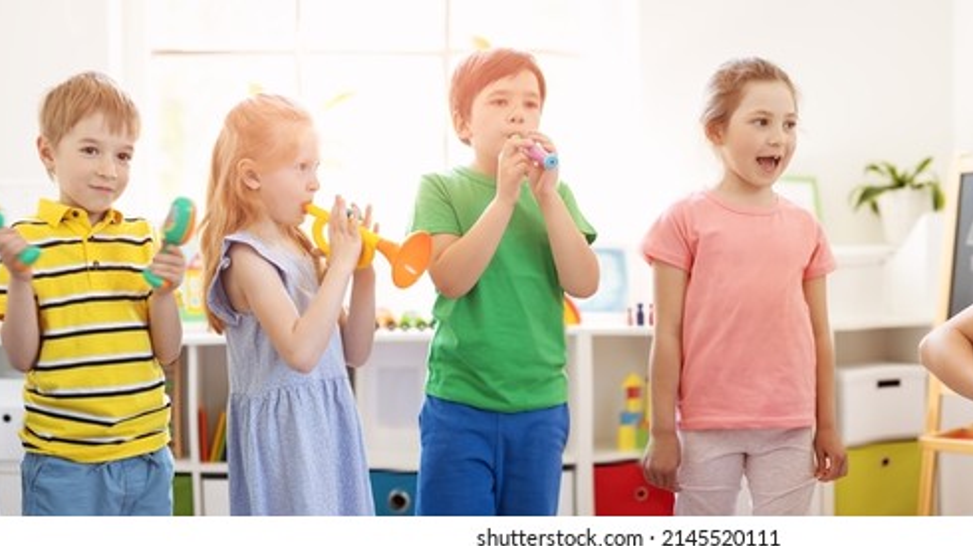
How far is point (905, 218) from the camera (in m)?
2.606
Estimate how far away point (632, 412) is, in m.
2.482
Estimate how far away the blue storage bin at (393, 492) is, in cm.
230.3
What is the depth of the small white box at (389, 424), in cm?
230.7
